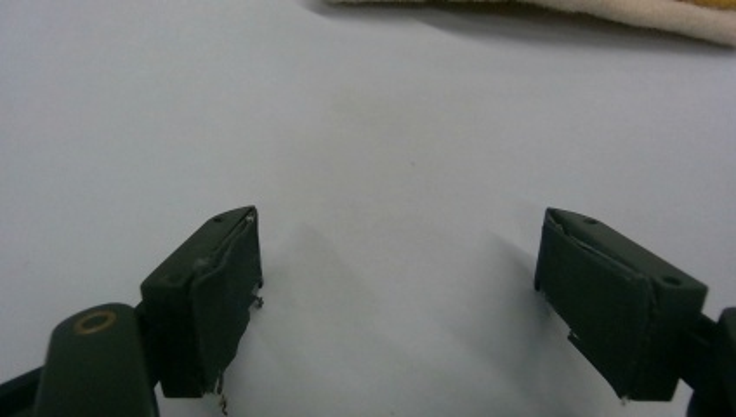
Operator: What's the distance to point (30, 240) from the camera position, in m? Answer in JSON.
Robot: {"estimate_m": 0.112}
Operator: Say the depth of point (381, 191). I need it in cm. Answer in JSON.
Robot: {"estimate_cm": 12.4}
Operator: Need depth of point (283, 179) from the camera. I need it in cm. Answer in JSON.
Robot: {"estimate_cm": 12.5}
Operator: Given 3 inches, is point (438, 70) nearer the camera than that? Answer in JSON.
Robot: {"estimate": false}
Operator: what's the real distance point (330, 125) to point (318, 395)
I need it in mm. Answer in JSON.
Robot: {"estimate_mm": 87}
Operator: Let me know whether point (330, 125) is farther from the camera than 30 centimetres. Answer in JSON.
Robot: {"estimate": false}
